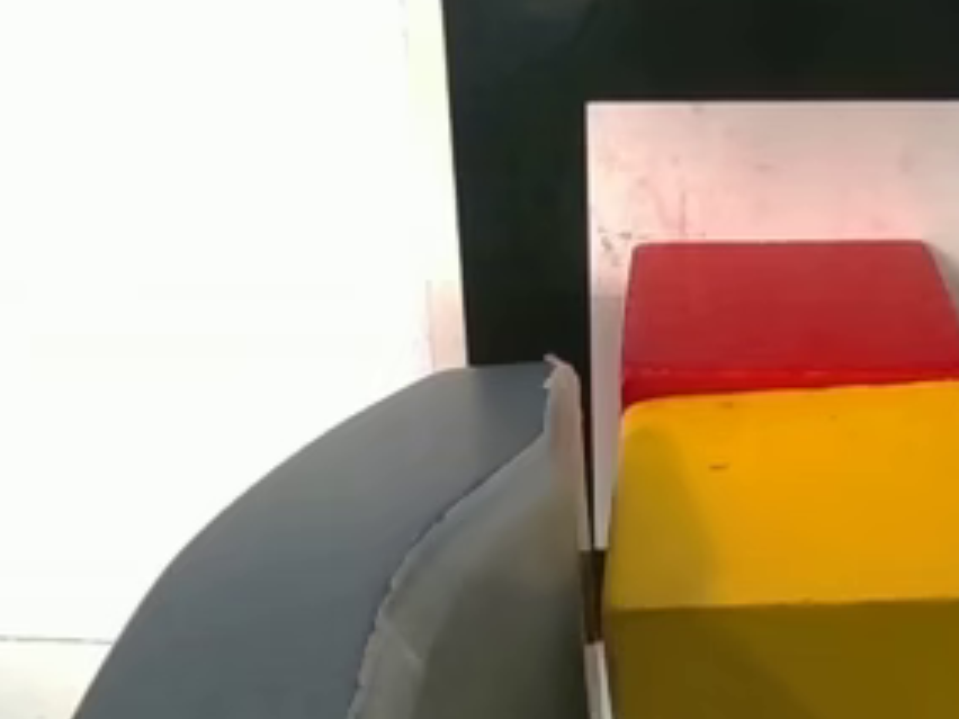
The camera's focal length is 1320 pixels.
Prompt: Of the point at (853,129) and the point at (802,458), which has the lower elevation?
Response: point at (853,129)

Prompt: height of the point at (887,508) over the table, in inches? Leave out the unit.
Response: 2.5

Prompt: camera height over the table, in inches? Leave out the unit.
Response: 6.8

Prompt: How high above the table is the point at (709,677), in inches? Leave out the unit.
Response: 3.1

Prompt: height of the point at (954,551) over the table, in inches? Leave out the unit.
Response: 2.8

